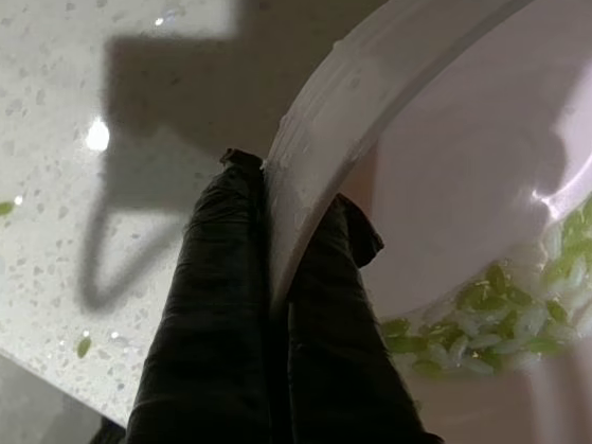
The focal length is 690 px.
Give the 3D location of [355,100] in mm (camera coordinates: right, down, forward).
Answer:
(9, -19, 109)

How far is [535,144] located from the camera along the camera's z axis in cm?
16.3

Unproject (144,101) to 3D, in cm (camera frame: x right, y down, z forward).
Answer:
(-5.2, -4.1, 23.3)

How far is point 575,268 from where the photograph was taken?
0.172 metres

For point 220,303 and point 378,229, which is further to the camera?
point 378,229

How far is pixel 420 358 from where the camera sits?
175 millimetres

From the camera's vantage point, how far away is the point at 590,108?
161 millimetres

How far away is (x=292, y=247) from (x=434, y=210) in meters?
0.071

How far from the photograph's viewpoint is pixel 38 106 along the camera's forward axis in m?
0.226

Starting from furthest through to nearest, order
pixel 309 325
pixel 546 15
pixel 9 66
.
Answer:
pixel 9 66
pixel 546 15
pixel 309 325

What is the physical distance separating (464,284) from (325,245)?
0.075 meters

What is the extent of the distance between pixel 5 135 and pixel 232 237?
149mm

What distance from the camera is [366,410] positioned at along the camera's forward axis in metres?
0.084

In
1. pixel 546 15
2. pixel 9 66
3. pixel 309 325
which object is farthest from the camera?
pixel 9 66

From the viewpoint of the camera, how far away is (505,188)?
0.166 m

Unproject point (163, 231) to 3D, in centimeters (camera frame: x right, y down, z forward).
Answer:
(-4.8, 0.3, 24.5)

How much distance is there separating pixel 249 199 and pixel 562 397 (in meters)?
0.100

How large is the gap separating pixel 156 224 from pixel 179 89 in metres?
0.048

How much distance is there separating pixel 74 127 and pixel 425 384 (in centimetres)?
14.1

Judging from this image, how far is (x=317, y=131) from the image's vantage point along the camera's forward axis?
0.117m

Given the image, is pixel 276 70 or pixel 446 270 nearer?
pixel 446 270

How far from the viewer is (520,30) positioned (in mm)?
149
